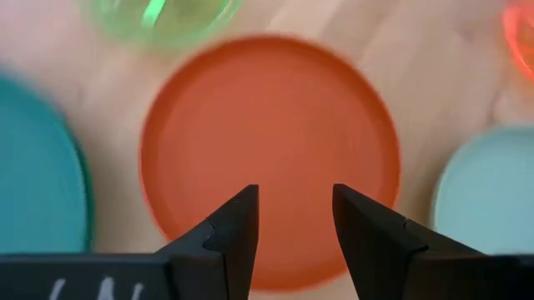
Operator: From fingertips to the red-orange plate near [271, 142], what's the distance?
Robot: 129 mm
